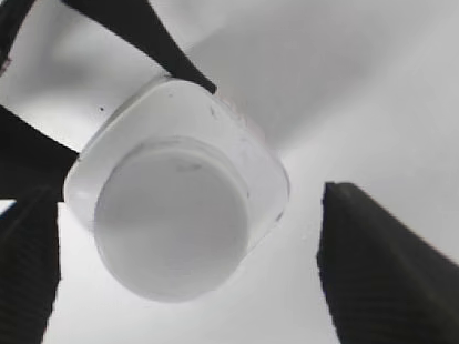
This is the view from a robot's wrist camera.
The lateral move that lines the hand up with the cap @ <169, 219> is 0.5 cm to the left.
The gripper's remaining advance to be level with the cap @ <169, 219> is 1.3 cm.
